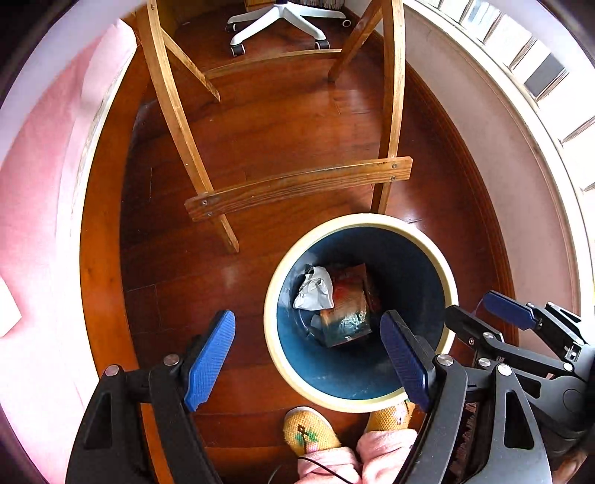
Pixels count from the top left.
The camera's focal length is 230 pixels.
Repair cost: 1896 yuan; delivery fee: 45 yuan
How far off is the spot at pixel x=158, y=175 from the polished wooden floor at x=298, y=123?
19.6 inches.

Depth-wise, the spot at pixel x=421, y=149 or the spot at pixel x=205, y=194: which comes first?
The spot at pixel x=205, y=194.

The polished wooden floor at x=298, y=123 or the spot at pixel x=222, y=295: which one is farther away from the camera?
The polished wooden floor at x=298, y=123.

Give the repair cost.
1896 yuan

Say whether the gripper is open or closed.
The gripper is open.

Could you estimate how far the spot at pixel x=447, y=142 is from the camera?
24.1 inches.

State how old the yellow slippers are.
Can't tell from the photo.

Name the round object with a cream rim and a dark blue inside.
A trash bin.

